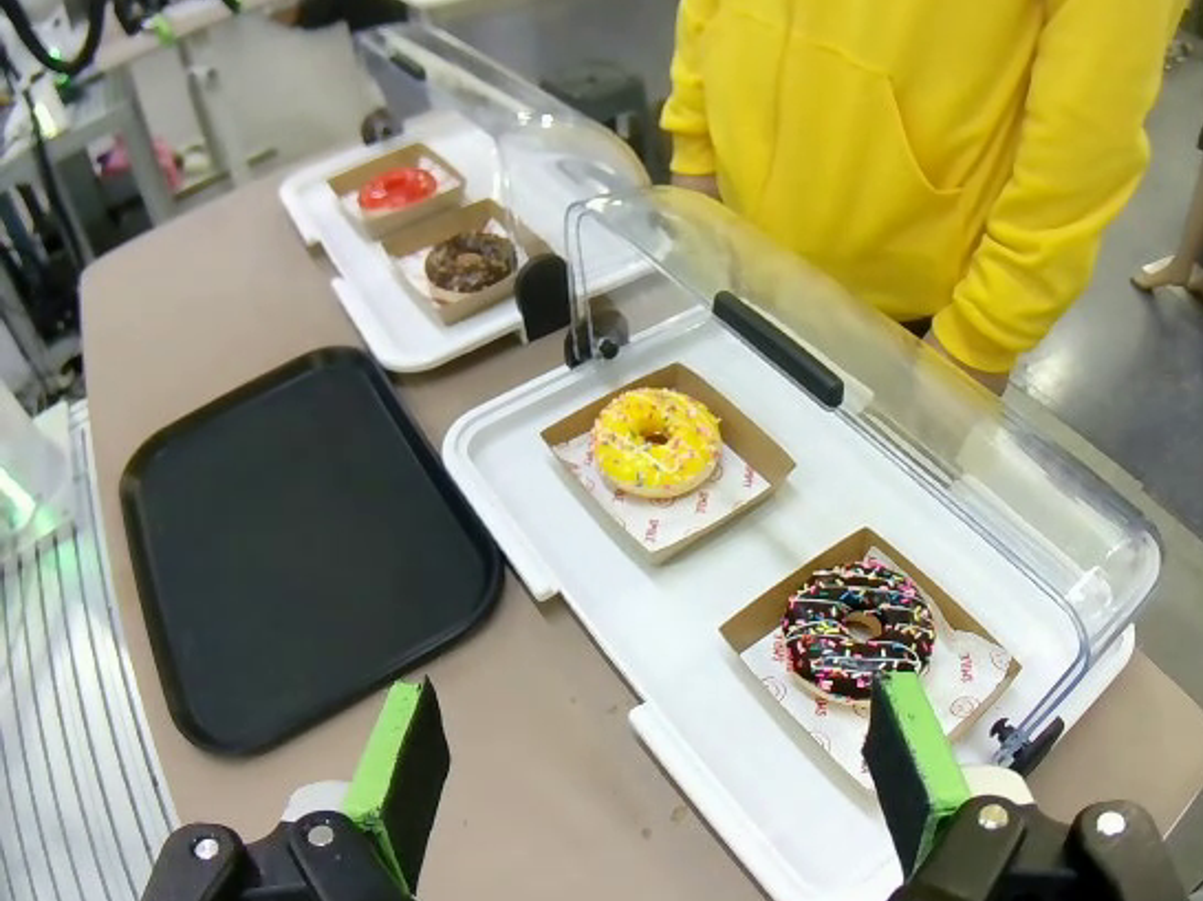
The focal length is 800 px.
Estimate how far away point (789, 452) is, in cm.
60.8
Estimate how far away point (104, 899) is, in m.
0.43
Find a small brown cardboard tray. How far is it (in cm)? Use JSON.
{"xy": [664, 527], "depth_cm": 55.6}
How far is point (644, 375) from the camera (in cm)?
67.8
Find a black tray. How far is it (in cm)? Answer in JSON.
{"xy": [311, 554], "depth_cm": 57.3}
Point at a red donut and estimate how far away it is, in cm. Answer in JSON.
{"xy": [404, 186], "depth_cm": 87.9}
